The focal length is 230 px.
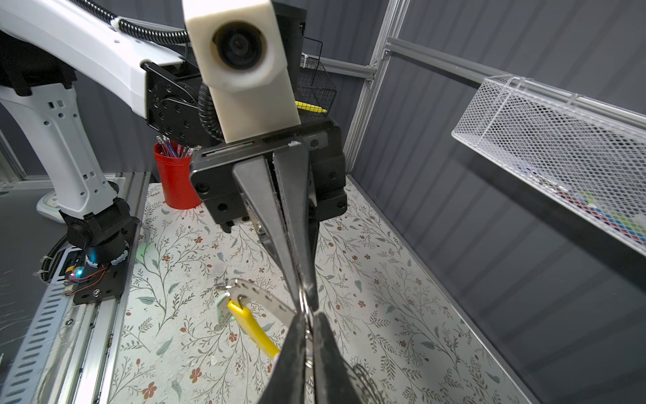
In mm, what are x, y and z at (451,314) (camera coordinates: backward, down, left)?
(-562, 275, -350)

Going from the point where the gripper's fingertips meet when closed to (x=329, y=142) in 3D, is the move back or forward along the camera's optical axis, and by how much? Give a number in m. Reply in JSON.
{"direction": "forward", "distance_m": 0.064}

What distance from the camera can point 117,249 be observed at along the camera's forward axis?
0.468 meters

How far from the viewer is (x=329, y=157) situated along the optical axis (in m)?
0.163

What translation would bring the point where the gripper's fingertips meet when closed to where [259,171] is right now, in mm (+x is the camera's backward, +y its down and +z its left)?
(-34, -64, 28)

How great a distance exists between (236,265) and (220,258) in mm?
42

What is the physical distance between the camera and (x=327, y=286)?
1.805 feet

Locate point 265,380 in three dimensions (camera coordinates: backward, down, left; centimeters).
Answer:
(-38.9, 29.5, 7.8)

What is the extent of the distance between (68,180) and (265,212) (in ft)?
1.401

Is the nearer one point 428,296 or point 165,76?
point 165,76

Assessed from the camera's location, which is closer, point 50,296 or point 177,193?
point 50,296

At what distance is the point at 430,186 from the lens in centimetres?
66.3

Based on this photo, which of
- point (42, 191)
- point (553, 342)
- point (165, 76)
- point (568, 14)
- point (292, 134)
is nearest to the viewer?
point (292, 134)

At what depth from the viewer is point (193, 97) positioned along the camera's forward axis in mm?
209

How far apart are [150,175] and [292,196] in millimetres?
784

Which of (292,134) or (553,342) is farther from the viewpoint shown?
(553,342)

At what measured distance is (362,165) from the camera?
0.942 m

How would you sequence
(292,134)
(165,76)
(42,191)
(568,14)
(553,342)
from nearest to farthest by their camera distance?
(292,134) → (165,76) → (568,14) → (553,342) → (42,191)

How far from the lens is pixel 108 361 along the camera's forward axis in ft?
1.199

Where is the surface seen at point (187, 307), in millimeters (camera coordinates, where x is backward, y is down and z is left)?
(-450, 206, 245)

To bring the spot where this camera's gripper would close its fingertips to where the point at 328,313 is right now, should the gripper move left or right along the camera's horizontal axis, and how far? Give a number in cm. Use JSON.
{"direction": "right", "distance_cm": 4.0}

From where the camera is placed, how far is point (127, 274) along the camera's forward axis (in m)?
0.473

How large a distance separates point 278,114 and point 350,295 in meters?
0.496

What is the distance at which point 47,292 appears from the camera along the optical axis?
1.369ft

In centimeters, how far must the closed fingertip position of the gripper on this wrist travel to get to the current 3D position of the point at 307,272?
2.0

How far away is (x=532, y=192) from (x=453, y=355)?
0.358 metres

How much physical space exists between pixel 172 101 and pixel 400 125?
27.54 inches
